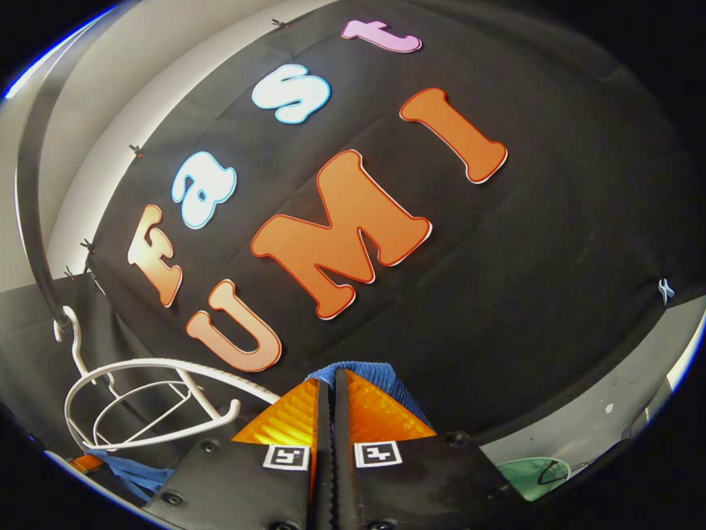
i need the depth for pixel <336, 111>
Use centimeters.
Roughly 59.7cm.
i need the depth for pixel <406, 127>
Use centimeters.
Roughly 57.7cm.
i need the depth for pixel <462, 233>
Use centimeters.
Roughly 58.8cm.
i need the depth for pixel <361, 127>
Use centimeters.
Roughly 59.5cm.
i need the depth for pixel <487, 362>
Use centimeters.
Roughly 62.4cm.
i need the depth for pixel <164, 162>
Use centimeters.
Roughly 69.7cm.
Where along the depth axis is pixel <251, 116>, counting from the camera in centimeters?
Roughly 63.5cm.
